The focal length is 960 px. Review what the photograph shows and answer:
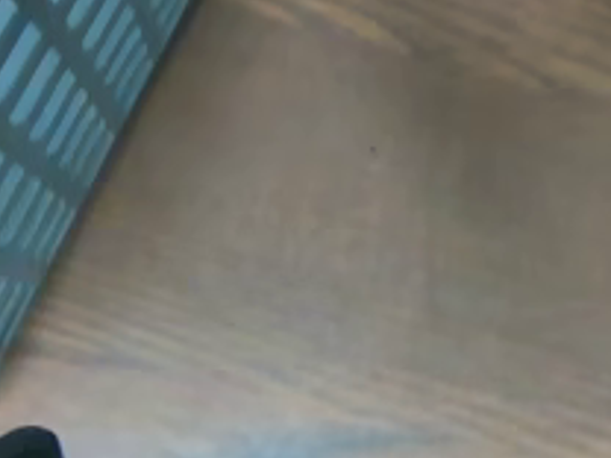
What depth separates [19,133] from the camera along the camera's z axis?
1.176ft

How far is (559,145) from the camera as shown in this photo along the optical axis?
1.602 feet

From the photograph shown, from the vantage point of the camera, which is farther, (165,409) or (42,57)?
(165,409)

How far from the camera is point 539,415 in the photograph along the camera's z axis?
466 mm

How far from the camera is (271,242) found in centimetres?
49.2

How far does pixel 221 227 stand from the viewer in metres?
0.496

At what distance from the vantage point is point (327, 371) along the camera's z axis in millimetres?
479

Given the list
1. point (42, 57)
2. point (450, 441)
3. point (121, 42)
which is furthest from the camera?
point (450, 441)

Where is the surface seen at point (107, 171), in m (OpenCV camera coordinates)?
(-0.094, -0.030, 0.506)

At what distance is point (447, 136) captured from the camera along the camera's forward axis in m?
0.494

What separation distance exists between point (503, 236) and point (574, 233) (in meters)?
0.037

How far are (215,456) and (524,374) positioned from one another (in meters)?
0.151

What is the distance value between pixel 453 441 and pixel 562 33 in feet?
0.725

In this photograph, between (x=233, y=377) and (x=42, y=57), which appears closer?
(x=42, y=57)

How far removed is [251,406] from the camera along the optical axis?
0.479m

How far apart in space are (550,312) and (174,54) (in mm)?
235

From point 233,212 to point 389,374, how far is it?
4.39 inches

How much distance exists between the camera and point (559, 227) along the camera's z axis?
1.577 feet

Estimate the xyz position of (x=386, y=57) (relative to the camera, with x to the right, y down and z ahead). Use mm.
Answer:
(43, -91, 505)

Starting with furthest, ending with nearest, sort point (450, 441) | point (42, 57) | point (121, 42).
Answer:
1. point (450, 441)
2. point (121, 42)
3. point (42, 57)

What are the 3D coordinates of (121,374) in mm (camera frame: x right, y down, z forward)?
(-82, 67, 487)

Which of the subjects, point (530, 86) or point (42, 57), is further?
point (530, 86)

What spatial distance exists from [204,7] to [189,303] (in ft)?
0.507
